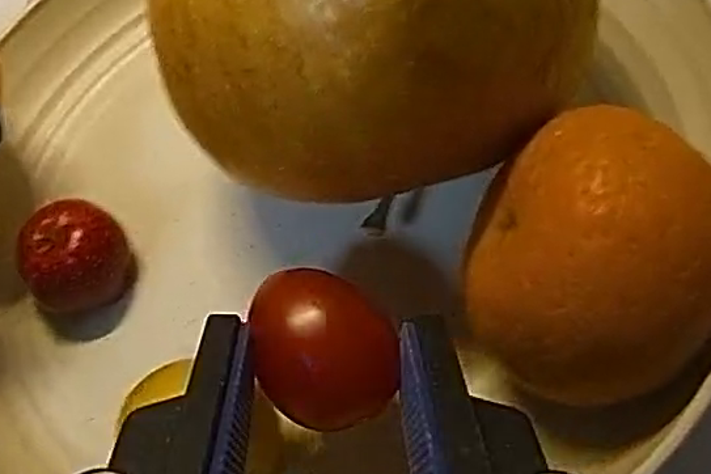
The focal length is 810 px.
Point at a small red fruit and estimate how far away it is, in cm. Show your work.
Pixel: (75, 262)
Endpoints: (54, 200), (91, 311)
Span in pixels = √((91 - 54)² + (311 - 200)²) = 117 px
True span ≈ 2.6 cm
Depth = focal length · true span / span in pixels = 810 · 2.6 / 117 = 18.0 cm
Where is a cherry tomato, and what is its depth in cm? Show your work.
Pixel: (322, 345)
Endpoints: (314, 268), (334, 429)
Span in pixels = √((334 - 314)² + (429 - 268)²) = 162 px
True span ≈ 2.6 cm
Depth = focal length · true span / span in pixels = 810 · 2.6 / 162 = 13.0 cm
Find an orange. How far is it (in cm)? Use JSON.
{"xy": [599, 255], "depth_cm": 11.0}
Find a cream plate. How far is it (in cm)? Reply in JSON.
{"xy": [9, 397], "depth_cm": 15.9}
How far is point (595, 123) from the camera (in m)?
0.121
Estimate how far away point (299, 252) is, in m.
0.170
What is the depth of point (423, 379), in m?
0.102
